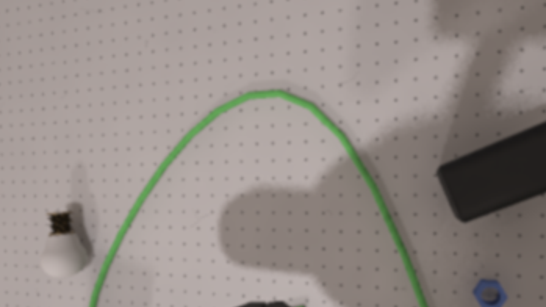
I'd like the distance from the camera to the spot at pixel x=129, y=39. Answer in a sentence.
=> That's 9.8 inches.
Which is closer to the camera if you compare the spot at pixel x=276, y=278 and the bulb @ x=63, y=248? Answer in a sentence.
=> The spot at pixel x=276, y=278 is in front.
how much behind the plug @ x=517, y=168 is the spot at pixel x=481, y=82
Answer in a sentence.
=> The spot at pixel x=481, y=82 is farther by 1.6 inches.
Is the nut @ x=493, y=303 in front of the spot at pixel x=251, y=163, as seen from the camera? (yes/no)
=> yes
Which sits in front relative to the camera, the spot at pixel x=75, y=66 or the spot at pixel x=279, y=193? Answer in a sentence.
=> The spot at pixel x=279, y=193 is nearer the lens.
